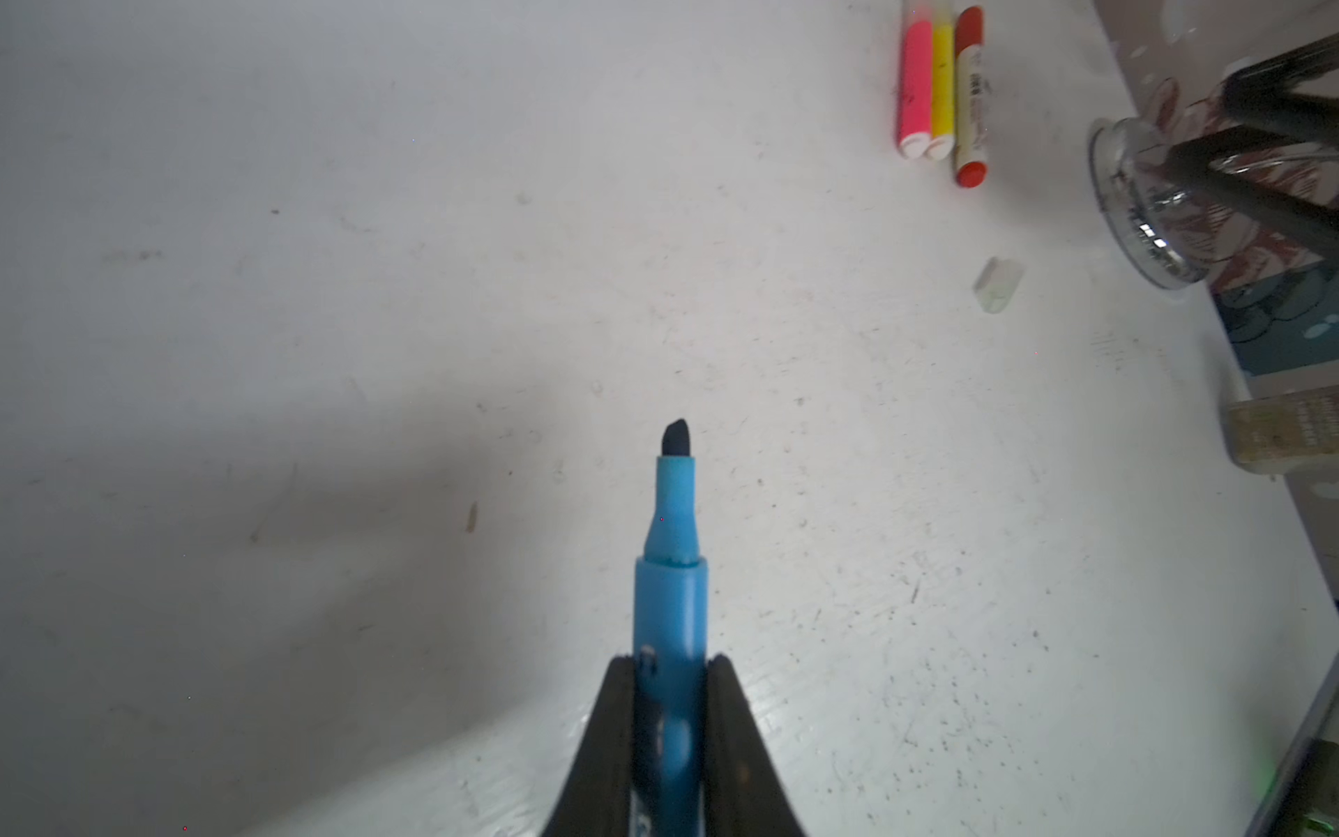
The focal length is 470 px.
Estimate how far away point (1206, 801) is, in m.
0.270
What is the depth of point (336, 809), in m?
0.115
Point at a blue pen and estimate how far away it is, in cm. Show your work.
Position in the image: (671, 568)
Endpoints: (633, 627), (706, 629)
Span in the image = sqrt((706 - 633)^2 + (629 - 627)^2) = 73 px
Real span ≈ 1.4 cm
Distance from the camera = focal length * real span / span in the image = 470 * 1.4 / 73 = 9.0 cm
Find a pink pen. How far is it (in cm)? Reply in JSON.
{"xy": [918, 30], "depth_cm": 30.2}
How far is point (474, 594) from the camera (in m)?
0.137
